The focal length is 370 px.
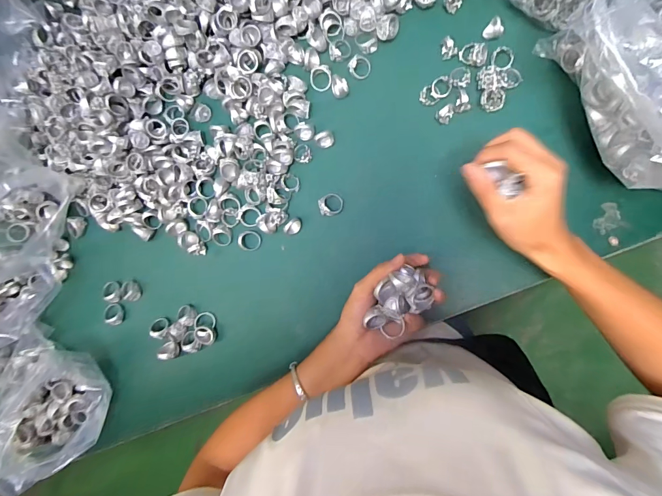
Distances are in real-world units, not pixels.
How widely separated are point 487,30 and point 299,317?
1.313 ft

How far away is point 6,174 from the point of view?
20.03 inches

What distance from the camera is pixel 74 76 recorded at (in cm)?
46.8

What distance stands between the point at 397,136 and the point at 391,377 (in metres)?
0.283

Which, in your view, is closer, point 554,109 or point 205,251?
point 554,109

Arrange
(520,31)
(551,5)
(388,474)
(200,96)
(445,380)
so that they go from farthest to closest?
(200,96) > (520,31) > (551,5) > (445,380) > (388,474)

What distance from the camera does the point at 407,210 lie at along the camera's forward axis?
445 millimetres

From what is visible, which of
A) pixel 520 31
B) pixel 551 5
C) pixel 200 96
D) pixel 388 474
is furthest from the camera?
pixel 200 96

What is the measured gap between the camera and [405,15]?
1.471ft

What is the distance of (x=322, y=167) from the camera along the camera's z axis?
1.525 feet

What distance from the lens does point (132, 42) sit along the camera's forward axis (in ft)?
1.553

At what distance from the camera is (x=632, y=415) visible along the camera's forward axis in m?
0.282

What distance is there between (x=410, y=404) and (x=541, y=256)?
6.70 inches

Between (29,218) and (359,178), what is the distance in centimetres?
45.1

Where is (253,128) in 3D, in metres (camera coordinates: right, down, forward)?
(-0.098, -0.151, 0.473)

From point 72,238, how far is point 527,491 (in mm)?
583

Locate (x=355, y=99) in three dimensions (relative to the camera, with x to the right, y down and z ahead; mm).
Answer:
(30, -183, 462)

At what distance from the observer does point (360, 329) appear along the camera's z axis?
38.5 centimetres

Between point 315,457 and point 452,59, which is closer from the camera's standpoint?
point 315,457

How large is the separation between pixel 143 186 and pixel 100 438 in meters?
0.331

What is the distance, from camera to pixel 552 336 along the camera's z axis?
1.048 m

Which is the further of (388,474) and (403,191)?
(403,191)

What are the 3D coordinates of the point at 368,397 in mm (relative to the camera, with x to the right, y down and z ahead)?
(29, 115, 288)
